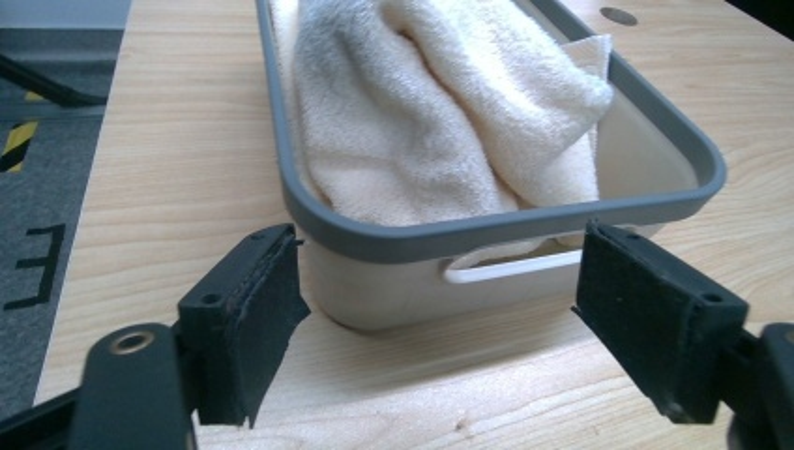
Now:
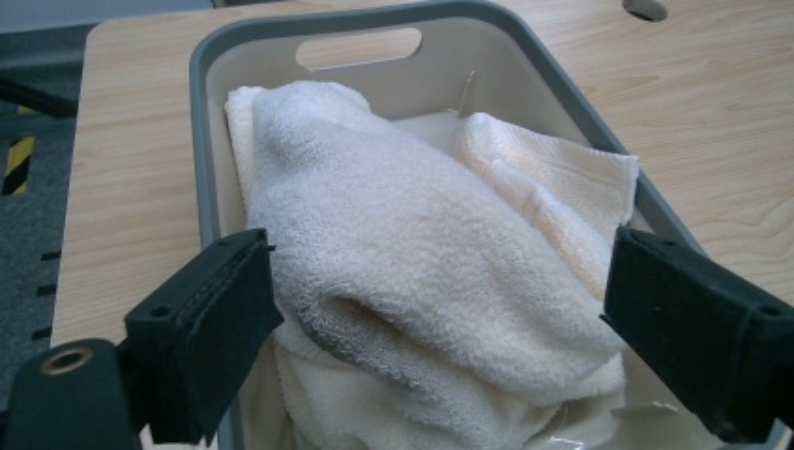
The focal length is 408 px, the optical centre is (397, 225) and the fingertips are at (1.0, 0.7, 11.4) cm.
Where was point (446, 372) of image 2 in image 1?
[459, 110]
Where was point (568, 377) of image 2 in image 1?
[555, 132]
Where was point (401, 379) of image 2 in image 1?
[425, 107]
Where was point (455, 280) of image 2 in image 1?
[472, 32]
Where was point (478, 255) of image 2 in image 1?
[488, 28]
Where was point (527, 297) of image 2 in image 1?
[524, 58]
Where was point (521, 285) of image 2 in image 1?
[520, 49]
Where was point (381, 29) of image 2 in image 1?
out of view
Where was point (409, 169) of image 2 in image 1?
out of view
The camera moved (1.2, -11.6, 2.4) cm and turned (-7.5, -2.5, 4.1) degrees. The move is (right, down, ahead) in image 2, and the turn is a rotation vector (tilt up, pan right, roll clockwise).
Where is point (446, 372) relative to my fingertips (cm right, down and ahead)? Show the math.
Match in image 1: (459, 110)
Lens distortion: small
Without the rotation = (459, 110) rotated by (7.5, 2.5, -4.1) degrees = (470, 44)
Shift in y = 44 - 372 = -328 px
Pixels from centre = 44 - 225 = -181 px
Depth = (focal length * move down - pixels from centre * move ahead) / shift = (408 * (-11.6) - (-181) * 2.4) / (-328) = (-4732.8 - (-434.4)) / (-328) = -4298.4 / (-328) = 13.1 cm
Right of the camera = (x - centre x) * depth / focal length = (446 - 397) * 13.1 / 408 = 1.6 cm
Down from the camera = (y - centre y) * depth / focal length = (372 - 225) * 13.1 / 408 = 4.7 cm
From the fingertips = (right, down, depth) - fingertips = (1.6, 4.7, 13.1) - (1.0, 0.7, 11.4) = (0.6, 4.0, 1.7) cm
Between the fingers? no
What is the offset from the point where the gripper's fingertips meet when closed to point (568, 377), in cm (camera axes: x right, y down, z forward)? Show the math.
Match in image 1: (555, 132)
Lens distortion: small
Without the rotation = (555, 132) rotated by (7.5, 2.5, -4.1) degrees = (574, 59)
Shift in y = 59 - 377 = -318 px
Pixels from centre = 59 - 225 = -166 px
Depth = (focal length * move down - pixels from centre * move ahead) / shift = (408 * (-11.6) - (-166) * 2.4) / (-318) = (-4732.8 - (-398.4)) / (-318) = -4334.4 / (-318) = 13.6 cm
Right of the camera = (x - centre x) * depth / focal length = (568 - 397) * 13.6 / 408 = 5.7 cm
Down from the camera = (y - centre y) * depth / focal length = (377 - 225) * 13.6 / 408 = 5.1 cm
From the fingertips = (right, down, depth) - fingertips = (5.7, 5.1, 13.6) - (1.0, 0.7, 11.4) = (4.7, 4.4, 2.2) cm
Between the fingers? no
